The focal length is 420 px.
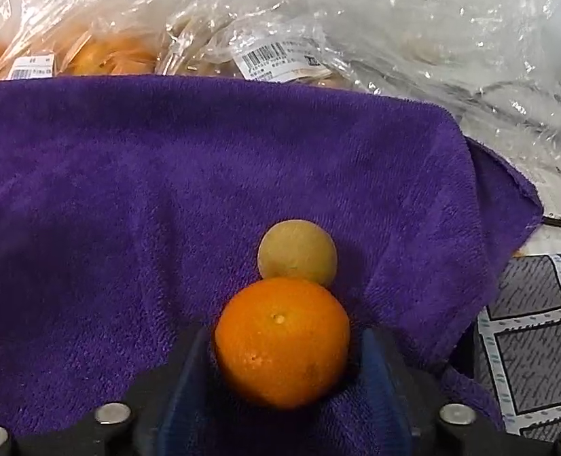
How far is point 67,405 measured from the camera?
0.118 metres

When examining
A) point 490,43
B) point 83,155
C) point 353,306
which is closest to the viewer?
point 353,306

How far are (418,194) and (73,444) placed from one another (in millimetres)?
146

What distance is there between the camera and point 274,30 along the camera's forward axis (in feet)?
0.707

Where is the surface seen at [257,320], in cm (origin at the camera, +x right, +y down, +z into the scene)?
(-0.6, 2.5, 11.1)

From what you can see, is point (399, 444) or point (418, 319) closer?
point (399, 444)

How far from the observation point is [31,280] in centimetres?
15.3

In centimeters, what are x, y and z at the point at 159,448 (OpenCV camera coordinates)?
(-2.3, 4.1, 6.9)

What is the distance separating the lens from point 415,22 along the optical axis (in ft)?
0.796

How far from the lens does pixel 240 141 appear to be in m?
0.199

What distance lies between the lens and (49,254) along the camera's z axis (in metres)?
0.162

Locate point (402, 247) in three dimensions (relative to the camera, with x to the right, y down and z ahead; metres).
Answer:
(0.045, 0.007, 0.151)

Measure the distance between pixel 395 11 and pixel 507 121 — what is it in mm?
99

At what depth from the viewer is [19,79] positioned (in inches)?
8.56

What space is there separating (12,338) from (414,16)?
0.284 m

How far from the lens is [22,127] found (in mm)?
219

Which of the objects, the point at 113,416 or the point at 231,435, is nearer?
the point at 113,416

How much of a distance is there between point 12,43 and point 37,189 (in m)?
0.162

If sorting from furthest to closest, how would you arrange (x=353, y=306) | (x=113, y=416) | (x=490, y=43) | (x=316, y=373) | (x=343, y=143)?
1. (x=490, y=43)
2. (x=343, y=143)
3. (x=353, y=306)
4. (x=316, y=373)
5. (x=113, y=416)

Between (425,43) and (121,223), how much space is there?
217 mm

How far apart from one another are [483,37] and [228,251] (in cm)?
22.1

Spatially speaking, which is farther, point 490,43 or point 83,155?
point 490,43

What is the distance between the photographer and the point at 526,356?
0.424 ft
